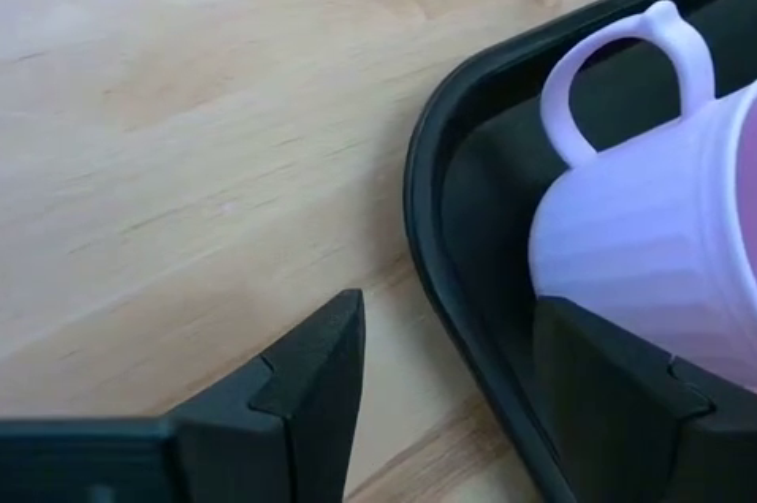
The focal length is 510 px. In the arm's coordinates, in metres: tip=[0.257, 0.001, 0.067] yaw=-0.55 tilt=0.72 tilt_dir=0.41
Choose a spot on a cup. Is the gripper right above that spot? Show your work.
Cup: pixel (718, 234)
Spot straight below the gripper: (345, 322)
Error right in the image ≈ 0.056 m
Error up in the image ≈ 0.017 m
Image right, in the arm's axes = (cos(yaw), sin(yaw)) = (cos(-0.55), sin(-0.55)) = (0.853, -0.523)
Image up, in the arm's axes = (-sin(yaw), cos(yaw)) = (0.523, 0.853)
Move = error right × image right + error up × image up = 0.056 × (0.853, -0.523) + 0.017 × (0.523, 0.853) = (0.057, -0.015) m
New position = tip + move = (0.257, 0.001) + (0.057, -0.015) = (0.314, -0.014) m
Length of the move = √(0.057² + (-0.015)²) = 0.059 m
Lined up (within 0.02 m)? 0.059 ≥ 0.02, so no
